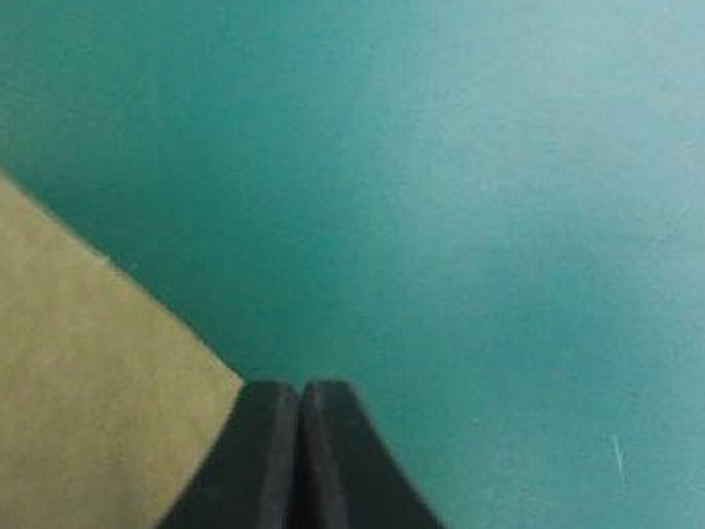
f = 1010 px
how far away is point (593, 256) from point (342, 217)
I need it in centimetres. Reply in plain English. Close to 6.6 cm.
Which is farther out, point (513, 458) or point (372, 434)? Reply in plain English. Point (513, 458) is farther.
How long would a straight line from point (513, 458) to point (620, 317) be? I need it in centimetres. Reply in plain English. That's roughly 4.5 cm.
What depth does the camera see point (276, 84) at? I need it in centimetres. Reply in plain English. 27.8 cm.
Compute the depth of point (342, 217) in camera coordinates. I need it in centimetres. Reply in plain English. It's about 27.5 cm away.
